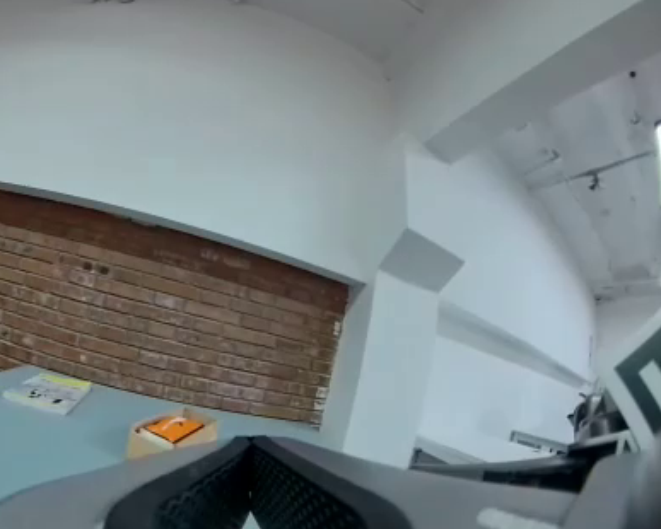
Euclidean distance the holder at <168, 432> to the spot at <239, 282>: 0.70 m
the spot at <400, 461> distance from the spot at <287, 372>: 0.69 m
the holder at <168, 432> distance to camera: 0.37 m
